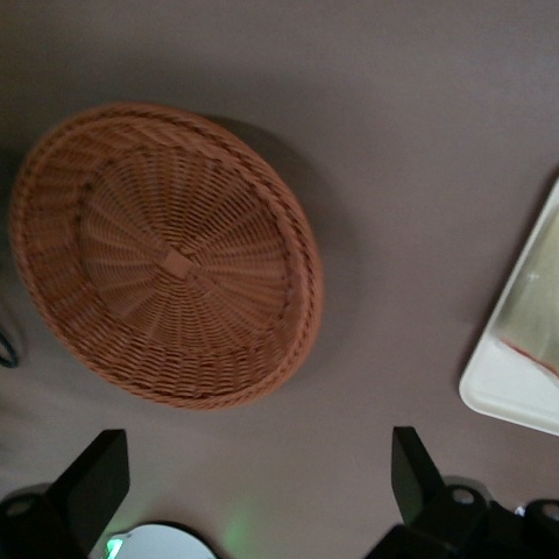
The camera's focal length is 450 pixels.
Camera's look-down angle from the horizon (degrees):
61
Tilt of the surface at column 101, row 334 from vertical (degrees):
32
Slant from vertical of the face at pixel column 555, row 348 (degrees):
14
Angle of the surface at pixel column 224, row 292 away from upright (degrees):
87
